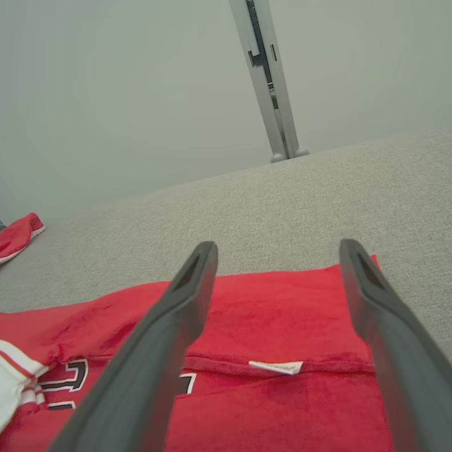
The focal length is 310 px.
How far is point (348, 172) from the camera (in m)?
0.396
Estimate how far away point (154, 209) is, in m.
0.458
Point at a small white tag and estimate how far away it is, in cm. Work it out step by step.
Location: (285, 368)
Edge pixels: (255, 367), (300, 368)
Span in the image = sqrt((300 - 255)^2 + (368 - 367)^2) = 45 px
Actual span ≈ 2.8 cm
Depth = focal length * actual span / span in the image = 310 * 2.8 / 45 = 19.3 cm
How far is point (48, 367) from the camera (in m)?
0.240
